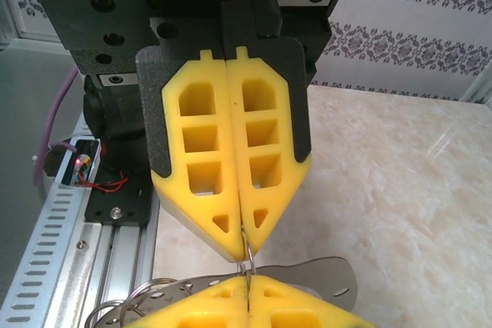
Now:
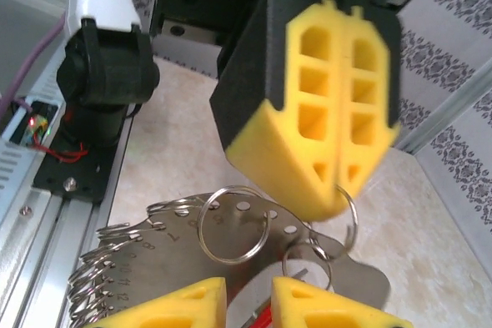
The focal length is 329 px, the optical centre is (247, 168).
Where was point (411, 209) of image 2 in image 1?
[488, 167]
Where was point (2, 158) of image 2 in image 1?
[58, 200]
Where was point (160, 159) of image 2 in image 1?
hidden
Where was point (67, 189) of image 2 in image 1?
[115, 217]
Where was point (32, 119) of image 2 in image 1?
[78, 158]
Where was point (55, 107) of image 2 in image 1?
[96, 142]
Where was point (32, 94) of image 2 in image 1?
[75, 135]
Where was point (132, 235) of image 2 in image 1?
moved
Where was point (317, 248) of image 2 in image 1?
moved
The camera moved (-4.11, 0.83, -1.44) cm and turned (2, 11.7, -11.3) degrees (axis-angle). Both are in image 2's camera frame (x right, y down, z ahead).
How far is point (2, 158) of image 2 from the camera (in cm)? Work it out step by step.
Match in image 1: (58, 200)
Lens distortion: small
With the camera's turn undone = (58, 200) rotated by (-2, -11.7, 11.3) degrees = (-50, 166)
Disparity in x = -50 - 2 = -52 px
Pixels from centre = -50 - 247 = -297 px
Depth = (focal length * move right - pixels from centre * move ahead) / disparity = (329 * (-4.11) - (-297) * (-1.44)) / (-52) = (-1352.19 - 427.68) / (-52) = -1779.87 / (-52) = 34.2 cm
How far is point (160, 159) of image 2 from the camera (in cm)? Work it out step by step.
Match in image 1: hidden, so can't triangulate
Estimated depth: about 44.3 cm
